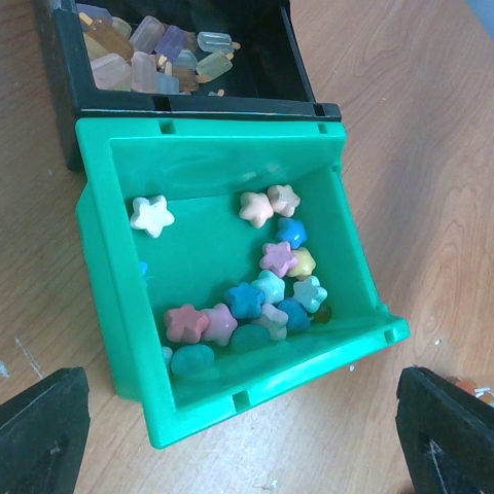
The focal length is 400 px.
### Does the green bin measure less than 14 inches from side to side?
Yes.

